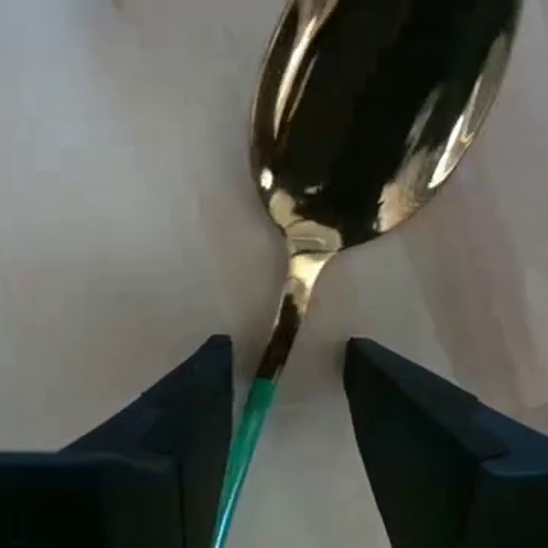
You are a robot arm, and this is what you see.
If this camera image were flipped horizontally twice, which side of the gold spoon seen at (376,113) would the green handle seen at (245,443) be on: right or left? Left
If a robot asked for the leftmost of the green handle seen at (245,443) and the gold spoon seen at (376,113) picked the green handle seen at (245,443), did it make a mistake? No
